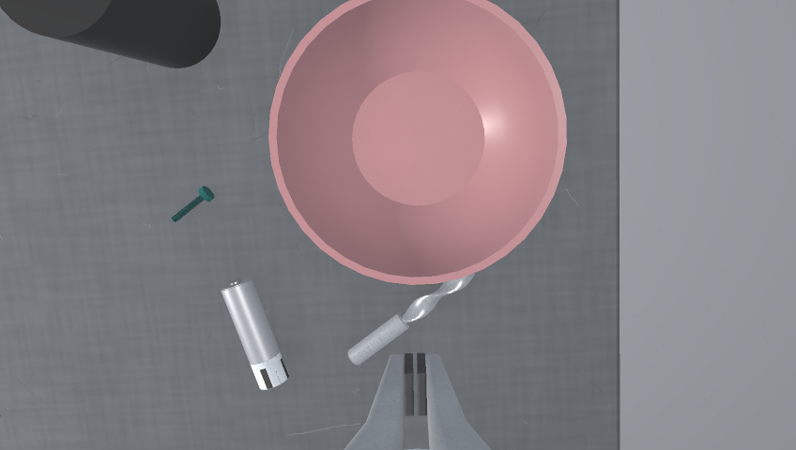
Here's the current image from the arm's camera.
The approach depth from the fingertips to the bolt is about 0.09 m.
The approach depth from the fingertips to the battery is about 0.08 m.
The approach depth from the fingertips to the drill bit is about 0.08 m.
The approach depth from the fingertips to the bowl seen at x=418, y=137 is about 0.09 m.
